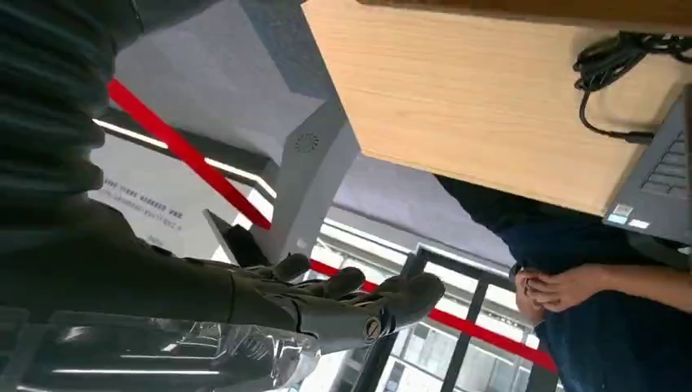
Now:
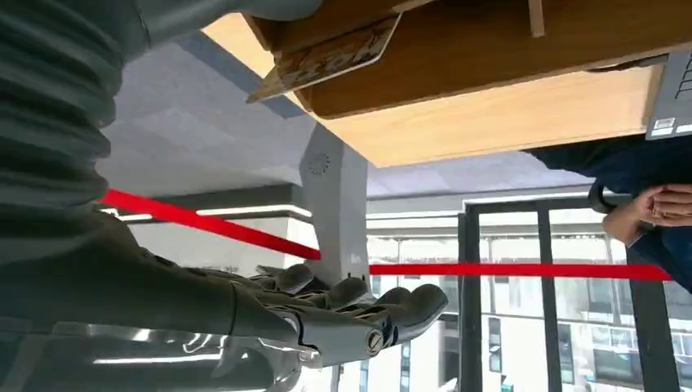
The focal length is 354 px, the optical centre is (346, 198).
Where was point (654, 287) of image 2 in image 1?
[548, 386]
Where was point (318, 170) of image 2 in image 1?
[303, 148]
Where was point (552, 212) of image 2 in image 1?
[490, 287]
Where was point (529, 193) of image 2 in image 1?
[478, 262]
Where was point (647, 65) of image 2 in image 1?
[634, 142]
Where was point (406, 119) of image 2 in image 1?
[412, 111]
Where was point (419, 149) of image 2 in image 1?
[409, 150]
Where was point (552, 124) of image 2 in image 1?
[533, 174]
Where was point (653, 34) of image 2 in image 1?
[673, 15]
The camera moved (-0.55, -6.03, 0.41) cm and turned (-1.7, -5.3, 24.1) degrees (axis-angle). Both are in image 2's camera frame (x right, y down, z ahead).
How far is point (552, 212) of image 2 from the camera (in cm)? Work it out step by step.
Match in image 1: (490, 287)
Lens distortion: small
Corrected for the turn = (490, 287) rotated by (1.7, 5.3, -24.1) degrees = (551, 204)
Disparity in y = 204 - 212 = -8 px, too small to triangulate
Depth by eye ~ 287.9 cm
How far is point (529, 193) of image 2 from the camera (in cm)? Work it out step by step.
Match in image 1: (478, 262)
Lens distortion: small
Corrected for the turn = (478, 262) rotated by (1.7, 5.3, -24.1) degrees = (529, 185)
Disparity in y = 185 - 193 = -8 px, too small to triangulate
Depth by eye ~ 288.4 cm
